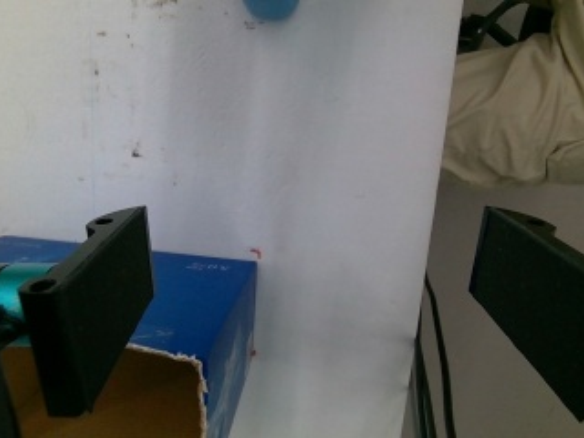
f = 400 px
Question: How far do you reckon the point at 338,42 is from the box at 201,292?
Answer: 218 mm.

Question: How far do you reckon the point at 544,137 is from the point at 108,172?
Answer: 430 mm.

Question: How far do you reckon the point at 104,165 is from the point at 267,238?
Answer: 157 mm.

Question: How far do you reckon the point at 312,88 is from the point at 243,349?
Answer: 214 mm.

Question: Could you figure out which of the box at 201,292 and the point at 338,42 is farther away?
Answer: The point at 338,42.

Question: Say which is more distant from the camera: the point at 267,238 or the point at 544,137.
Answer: The point at 544,137.

